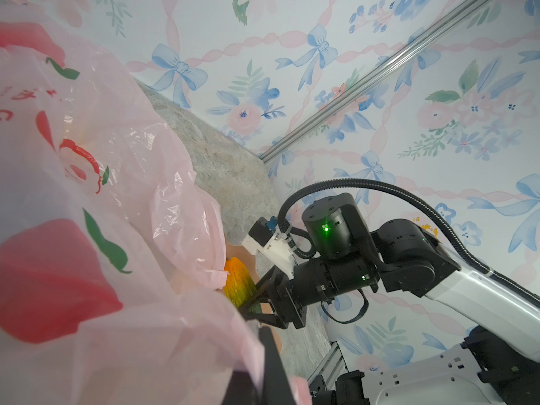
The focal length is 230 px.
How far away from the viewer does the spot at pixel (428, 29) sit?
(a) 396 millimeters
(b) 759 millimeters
b
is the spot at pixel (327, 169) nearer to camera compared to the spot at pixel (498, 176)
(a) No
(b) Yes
a
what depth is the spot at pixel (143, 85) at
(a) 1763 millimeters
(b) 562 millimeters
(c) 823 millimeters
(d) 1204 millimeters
b
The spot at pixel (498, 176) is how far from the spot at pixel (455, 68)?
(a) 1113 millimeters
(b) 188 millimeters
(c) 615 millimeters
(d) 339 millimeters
d
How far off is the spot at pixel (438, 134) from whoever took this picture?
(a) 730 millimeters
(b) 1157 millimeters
a
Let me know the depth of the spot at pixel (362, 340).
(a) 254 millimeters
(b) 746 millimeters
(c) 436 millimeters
b
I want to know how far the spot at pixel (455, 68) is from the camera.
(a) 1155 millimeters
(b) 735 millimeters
b
